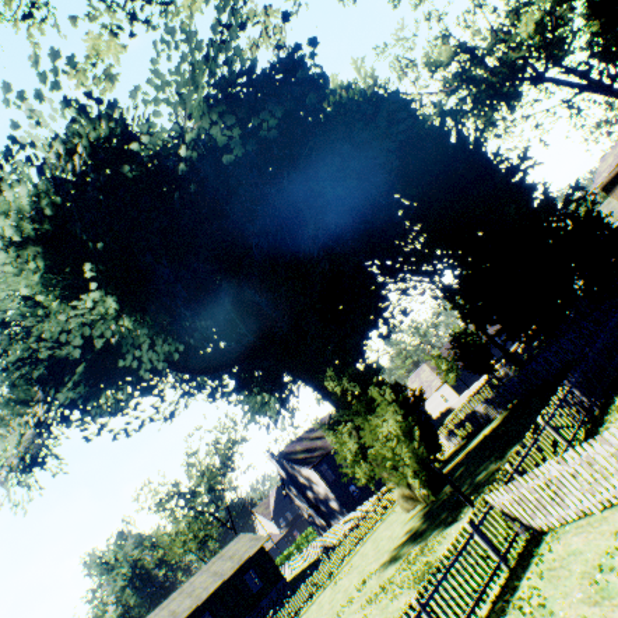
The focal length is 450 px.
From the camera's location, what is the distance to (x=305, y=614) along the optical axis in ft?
92.8

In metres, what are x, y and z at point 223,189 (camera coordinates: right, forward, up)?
(-4.39, 21.60, 6.09)

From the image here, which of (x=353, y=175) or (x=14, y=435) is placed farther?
(x=14, y=435)

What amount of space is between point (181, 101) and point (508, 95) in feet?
99.2

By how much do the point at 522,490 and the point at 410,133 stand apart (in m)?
26.4

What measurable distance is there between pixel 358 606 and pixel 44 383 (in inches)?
880

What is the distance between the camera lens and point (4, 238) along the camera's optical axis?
19.3 meters

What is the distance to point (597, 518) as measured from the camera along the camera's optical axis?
35.4ft

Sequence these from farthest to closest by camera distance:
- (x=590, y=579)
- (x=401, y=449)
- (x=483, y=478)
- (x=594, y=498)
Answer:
(x=483, y=478), (x=401, y=449), (x=594, y=498), (x=590, y=579)

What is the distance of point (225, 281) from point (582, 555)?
66.0ft

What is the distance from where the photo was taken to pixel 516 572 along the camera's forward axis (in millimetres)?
11680

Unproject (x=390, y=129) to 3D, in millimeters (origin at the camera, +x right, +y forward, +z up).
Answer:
(5551, 30676, 12699)

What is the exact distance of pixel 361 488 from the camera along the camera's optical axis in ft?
189

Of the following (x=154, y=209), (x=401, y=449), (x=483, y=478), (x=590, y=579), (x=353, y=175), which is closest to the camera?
(x=590, y=579)

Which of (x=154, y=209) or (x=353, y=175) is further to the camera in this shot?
(x=154, y=209)

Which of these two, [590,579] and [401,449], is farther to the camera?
[401,449]

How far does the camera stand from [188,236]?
80.3ft

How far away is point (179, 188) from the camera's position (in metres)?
22.7

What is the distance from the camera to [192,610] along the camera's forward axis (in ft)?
128

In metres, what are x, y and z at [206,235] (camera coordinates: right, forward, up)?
(-6.13, 25.44, 4.43)

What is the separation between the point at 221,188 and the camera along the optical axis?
2147 centimetres

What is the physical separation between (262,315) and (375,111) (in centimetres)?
1826

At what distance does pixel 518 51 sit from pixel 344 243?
19.3 metres
